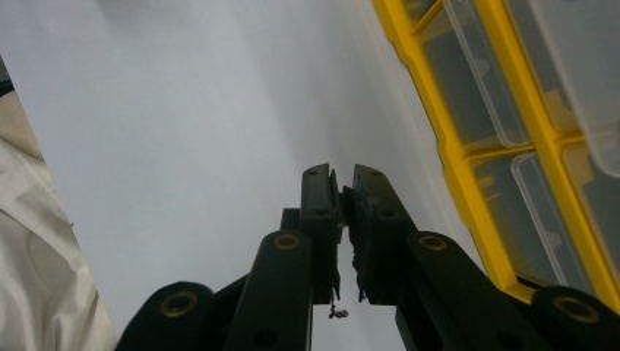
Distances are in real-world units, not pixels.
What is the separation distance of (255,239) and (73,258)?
0.695ft

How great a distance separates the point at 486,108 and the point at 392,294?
20.8cm

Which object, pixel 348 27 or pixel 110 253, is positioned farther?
pixel 348 27

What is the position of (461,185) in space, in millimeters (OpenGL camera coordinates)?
(136, -9, -284)

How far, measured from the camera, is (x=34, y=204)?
316mm

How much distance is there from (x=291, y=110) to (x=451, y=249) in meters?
0.245

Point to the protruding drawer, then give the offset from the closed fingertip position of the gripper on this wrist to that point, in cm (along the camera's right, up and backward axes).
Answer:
(585, 81), offset (13.2, 5.4, -4.8)

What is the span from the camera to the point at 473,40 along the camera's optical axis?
0.210 meters

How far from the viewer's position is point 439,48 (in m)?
0.262

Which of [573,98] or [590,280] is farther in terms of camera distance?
[590,280]

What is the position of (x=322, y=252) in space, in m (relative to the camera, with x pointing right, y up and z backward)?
(0.003, -0.019, -0.078)

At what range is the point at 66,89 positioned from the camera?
278 millimetres

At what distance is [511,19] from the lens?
188mm

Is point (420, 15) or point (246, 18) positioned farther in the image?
point (246, 18)

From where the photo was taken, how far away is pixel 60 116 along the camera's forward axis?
276 millimetres

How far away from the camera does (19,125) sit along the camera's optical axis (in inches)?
13.29

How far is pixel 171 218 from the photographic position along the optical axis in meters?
0.281

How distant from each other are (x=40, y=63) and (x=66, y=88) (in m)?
0.031
